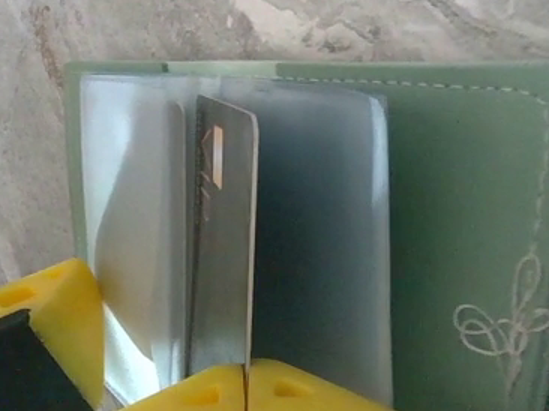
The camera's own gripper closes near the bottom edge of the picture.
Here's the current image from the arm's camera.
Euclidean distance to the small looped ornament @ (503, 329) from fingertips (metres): 0.040
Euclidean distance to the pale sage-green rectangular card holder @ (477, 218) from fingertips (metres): 0.045
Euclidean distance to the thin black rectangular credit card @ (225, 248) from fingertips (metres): 0.025
